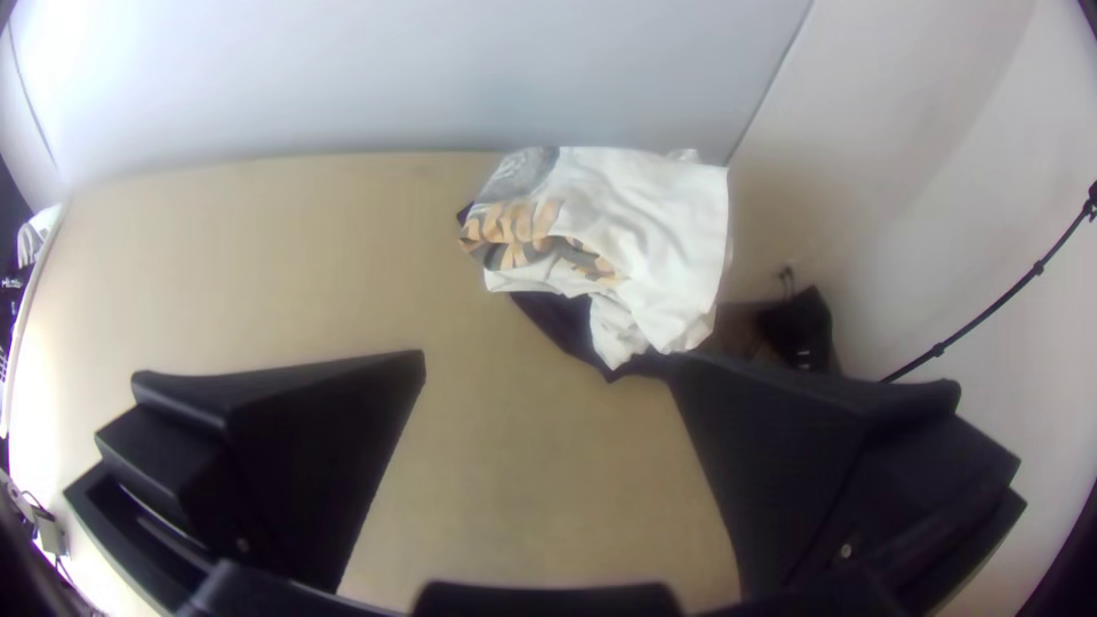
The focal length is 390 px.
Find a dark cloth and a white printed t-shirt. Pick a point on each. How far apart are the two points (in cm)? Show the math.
Dark cloth: at (566, 326), depth ≈ 41.1 cm
White printed t-shirt: at (651, 218), depth ≈ 34.5 cm
Offset across the image ≈ 13.0 cm
Depth offset = 41.1 - 34.5 = 6.6 cm
Distance = √(offset across the image² + depth offset²) = √(13.0² + 6.6²) = 14.6 cm
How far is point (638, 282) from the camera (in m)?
0.330
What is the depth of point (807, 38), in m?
0.523
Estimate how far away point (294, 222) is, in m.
0.431
